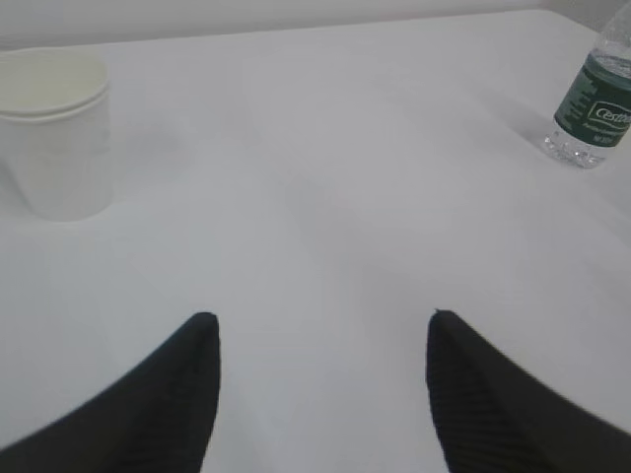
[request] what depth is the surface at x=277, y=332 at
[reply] The surface at x=277, y=332 sits about 26.8 centimeters away.
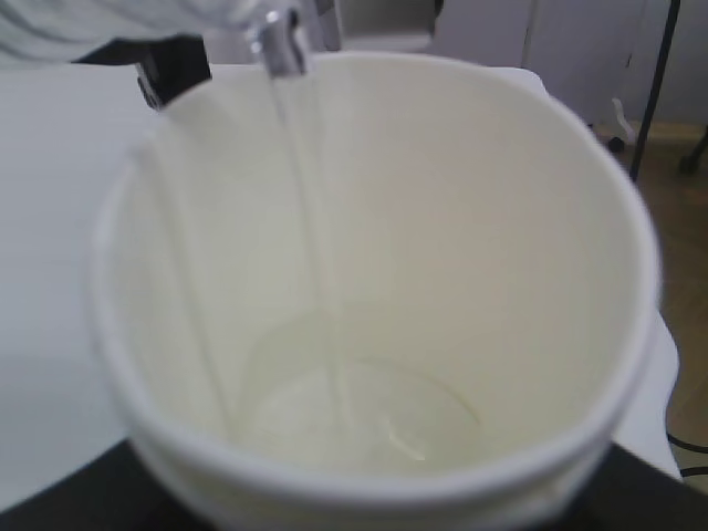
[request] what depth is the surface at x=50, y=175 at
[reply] The surface at x=50, y=175 sits about 41.2 centimeters away.
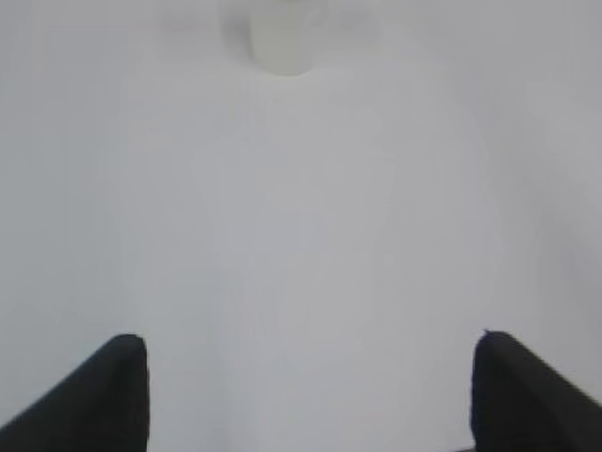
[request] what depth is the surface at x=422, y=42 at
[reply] The surface at x=422, y=42 sits about 57.0 centimeters away.
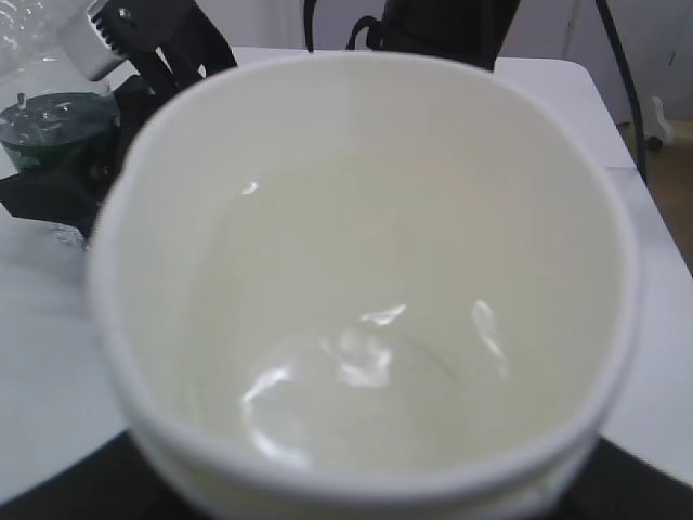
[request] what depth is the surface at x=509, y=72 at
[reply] The surface at x=509, y=72 sits about 51.6 centimeters away.
